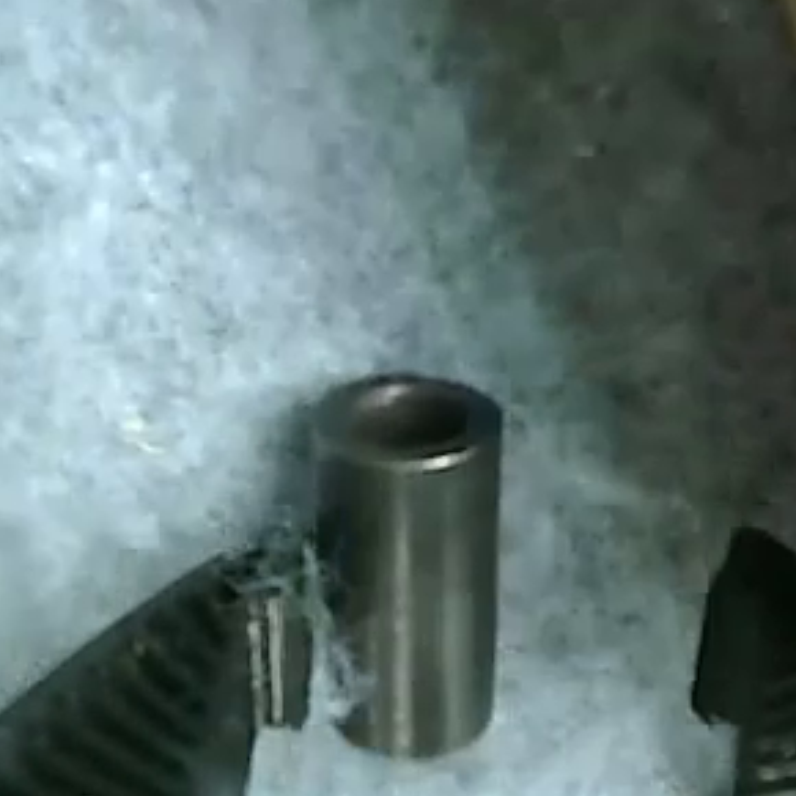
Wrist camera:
Question: If I'm looking through this camera, how far away is the short dark sleeve at [404, 599] in millimetres? Tell me briefly.
Answer: Somewhere near 110 millimeters.

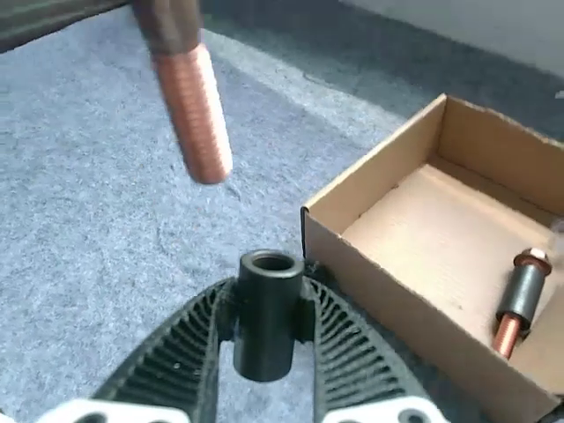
Question: If I'm looking through this camera, how far away is the sleeve at [266, 330] in millimetres? Tell me briefly.
Answer: Somewhere near 116 millimeters.

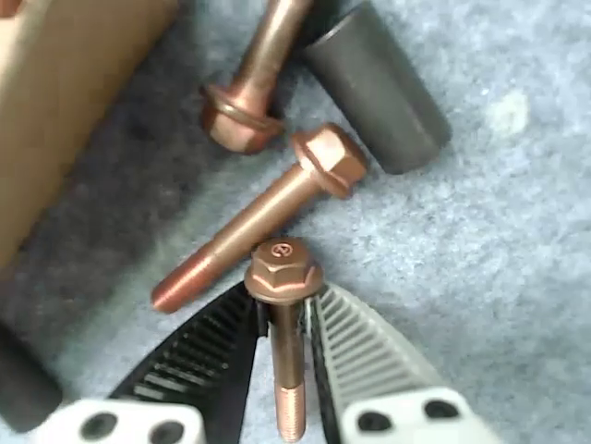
Question: If I'm looking through this camera, how far away is the dark sleeve at [374, 88] in millimetres? Tell me briefly.
Answer: Somewhere near 97 millimeters.

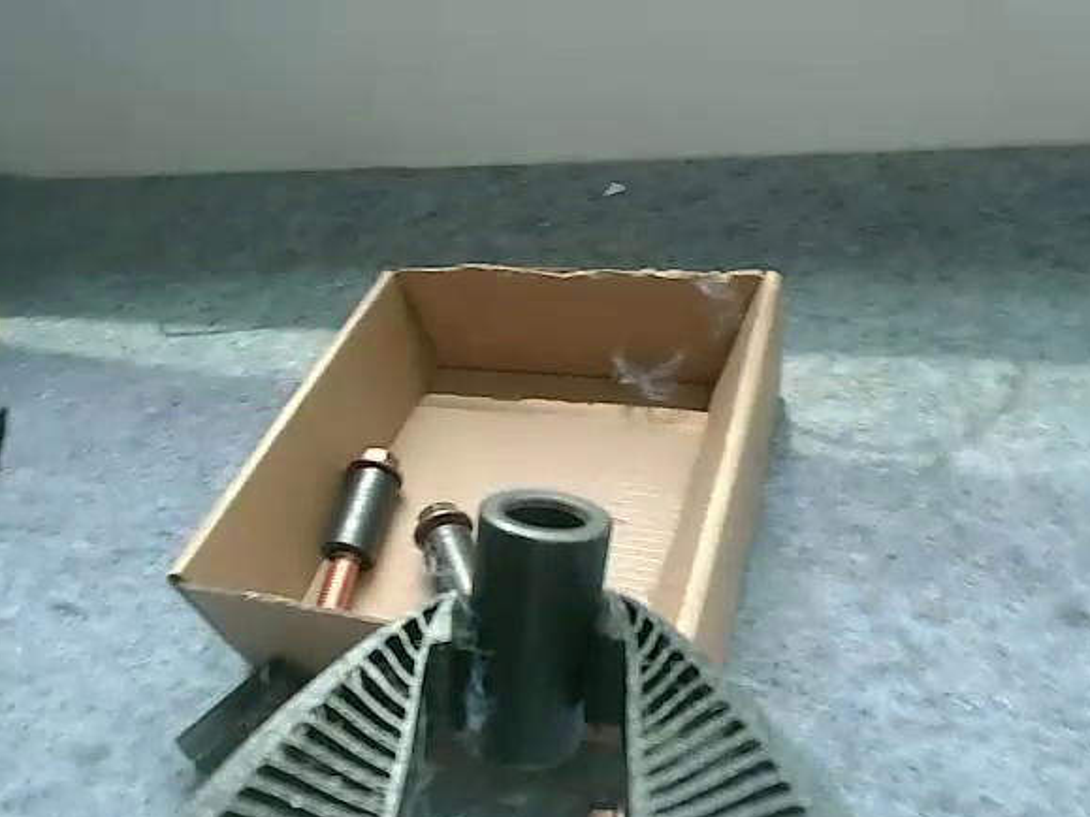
Question: If I'm looking through this camera, how far away is the sleeve at [541, 567] in millimetres? Tell me briefly.
Answer: Somewhere near 102 millimeters.

